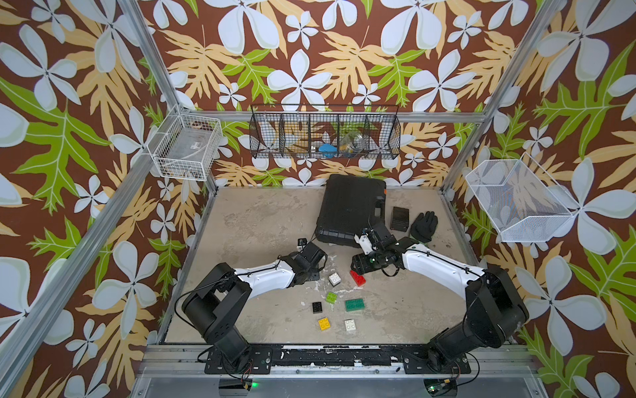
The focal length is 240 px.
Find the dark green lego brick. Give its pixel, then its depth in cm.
(353, 304), 85.5 cm
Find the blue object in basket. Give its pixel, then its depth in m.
(328, 151), 0.949 m
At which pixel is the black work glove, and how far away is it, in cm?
(422, 229), 105.7 cm
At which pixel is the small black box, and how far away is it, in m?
(400, 222), 1.046 m
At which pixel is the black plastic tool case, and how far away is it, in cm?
(351, 205), 106.6 cm
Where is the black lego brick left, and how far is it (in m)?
(317, 306), 0.844 m
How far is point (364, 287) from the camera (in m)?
0.903
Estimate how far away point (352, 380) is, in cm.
72.9
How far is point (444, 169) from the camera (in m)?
1.187
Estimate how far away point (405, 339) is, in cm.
80.1
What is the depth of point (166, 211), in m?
0.883
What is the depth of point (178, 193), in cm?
96.7
